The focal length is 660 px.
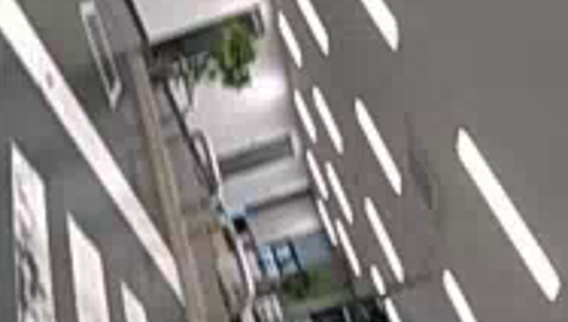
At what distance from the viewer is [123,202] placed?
5.467 meters

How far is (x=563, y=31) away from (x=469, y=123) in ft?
4.516

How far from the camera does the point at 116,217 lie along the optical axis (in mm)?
5145

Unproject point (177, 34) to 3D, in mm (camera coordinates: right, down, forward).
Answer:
(-1501, -1766, 9028)

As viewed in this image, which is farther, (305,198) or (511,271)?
(305,198)

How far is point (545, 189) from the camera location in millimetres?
3879

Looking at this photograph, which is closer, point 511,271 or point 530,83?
point 530,83

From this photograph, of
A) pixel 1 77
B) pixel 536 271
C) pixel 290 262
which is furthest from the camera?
pixel 290 262

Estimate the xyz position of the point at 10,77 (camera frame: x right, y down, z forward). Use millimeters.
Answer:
(-1584, -481, 3637)

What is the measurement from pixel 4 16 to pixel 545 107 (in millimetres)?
3144

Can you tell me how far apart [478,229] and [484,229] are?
0.113 m

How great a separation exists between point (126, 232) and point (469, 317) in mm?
2828

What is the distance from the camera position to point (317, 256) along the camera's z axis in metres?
9.551

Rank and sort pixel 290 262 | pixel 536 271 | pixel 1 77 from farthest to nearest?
pixel 290 262 > pixel 536 271 > pixel 1 77

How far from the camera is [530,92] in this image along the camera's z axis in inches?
145.29

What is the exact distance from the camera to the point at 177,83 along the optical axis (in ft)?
30.037

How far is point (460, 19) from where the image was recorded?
13.712 ft

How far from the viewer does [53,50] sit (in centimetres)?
484.1

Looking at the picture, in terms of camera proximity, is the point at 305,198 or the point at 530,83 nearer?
the point at 530,83

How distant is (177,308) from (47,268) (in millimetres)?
3135

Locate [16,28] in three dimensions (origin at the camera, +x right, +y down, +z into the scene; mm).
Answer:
(-1726, -850, 4034)

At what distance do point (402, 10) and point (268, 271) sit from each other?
5172 mm

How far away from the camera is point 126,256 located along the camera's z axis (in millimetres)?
5013
